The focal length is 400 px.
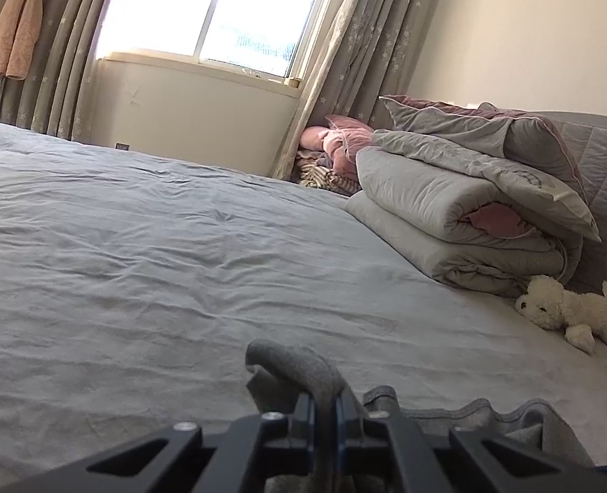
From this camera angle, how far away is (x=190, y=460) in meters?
0.079

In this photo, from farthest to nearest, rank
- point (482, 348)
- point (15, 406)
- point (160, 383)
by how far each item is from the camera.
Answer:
point (482, 348) → point (160, 383) → point (15, 406)

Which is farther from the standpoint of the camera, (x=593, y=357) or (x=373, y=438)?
(x=593, y=357)

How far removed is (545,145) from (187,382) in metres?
0.958

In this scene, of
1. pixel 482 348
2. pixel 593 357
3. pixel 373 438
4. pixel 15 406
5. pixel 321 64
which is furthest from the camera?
pixel 321 64

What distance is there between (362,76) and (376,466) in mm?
2655

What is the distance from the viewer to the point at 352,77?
242.8 centimetres

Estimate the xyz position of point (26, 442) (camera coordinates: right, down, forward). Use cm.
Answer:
(-18.5, 11.9, 19.5)

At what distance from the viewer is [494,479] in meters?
0.061

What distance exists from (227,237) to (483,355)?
47.2 centimetres

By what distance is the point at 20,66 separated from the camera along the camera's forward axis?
170.5 centimetres

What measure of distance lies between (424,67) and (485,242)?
200.9cm

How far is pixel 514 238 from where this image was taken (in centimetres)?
89.1

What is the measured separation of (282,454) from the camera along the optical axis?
0.289 feet

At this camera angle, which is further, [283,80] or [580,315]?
[283,80]

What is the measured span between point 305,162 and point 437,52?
3.732ft

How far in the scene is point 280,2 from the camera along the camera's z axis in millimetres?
2391

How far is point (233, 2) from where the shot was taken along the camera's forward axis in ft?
7.559

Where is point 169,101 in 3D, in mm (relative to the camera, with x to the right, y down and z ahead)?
(-835, -925, 2324)

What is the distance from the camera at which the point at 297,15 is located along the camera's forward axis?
2459mm

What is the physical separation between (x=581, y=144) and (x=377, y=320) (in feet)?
3.758

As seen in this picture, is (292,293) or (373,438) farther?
(292,293)

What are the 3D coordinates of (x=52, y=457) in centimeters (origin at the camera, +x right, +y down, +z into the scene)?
(-16.3, 12.7, 19.3)
